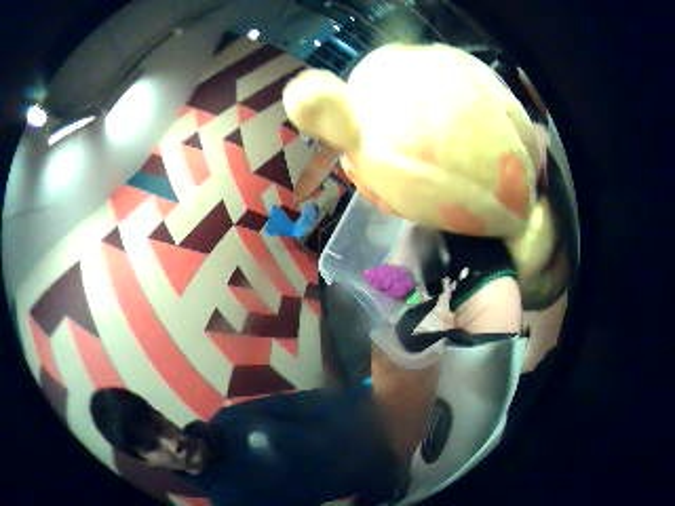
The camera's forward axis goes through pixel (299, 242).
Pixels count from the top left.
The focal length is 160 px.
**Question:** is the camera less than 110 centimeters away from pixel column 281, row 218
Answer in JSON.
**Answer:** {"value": false}

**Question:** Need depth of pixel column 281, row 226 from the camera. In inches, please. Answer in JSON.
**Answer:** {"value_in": 89.8}

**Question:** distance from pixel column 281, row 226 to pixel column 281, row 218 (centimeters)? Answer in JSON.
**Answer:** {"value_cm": 16.3}

